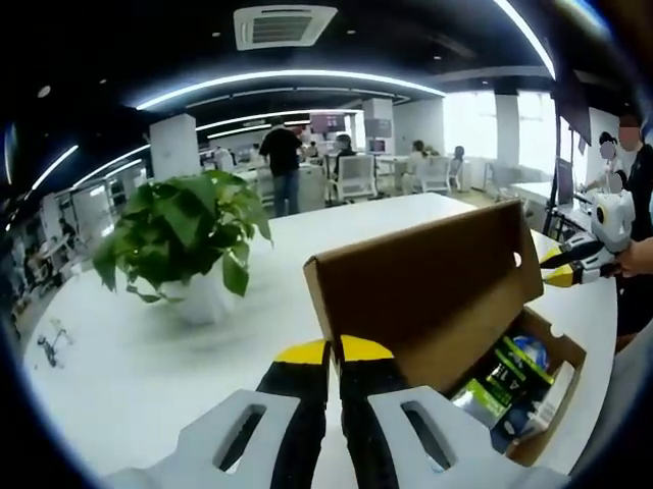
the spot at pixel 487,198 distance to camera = 368.7 cm
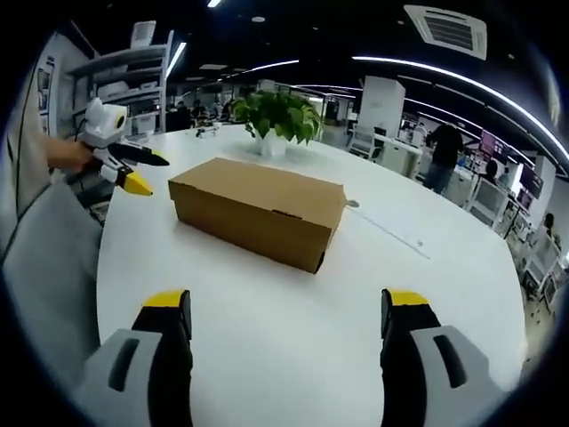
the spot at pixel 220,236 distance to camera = 31.3 cm
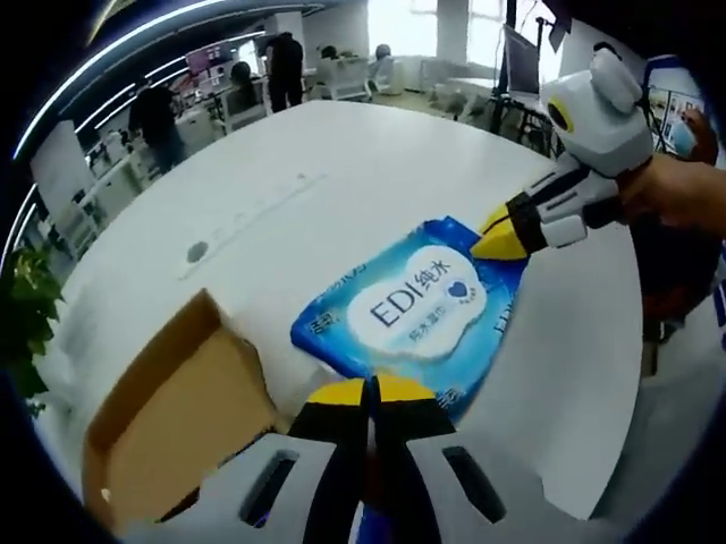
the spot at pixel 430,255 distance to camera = 19.0 cm
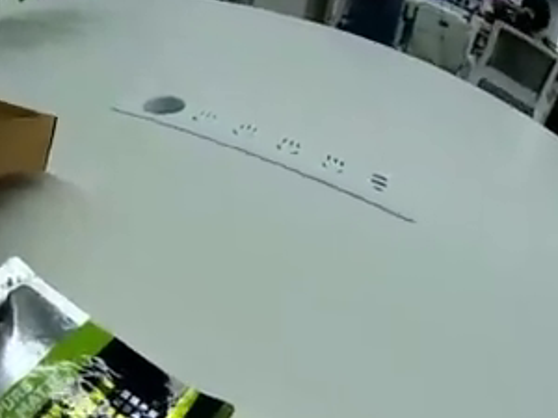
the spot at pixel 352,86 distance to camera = 51.8 cm
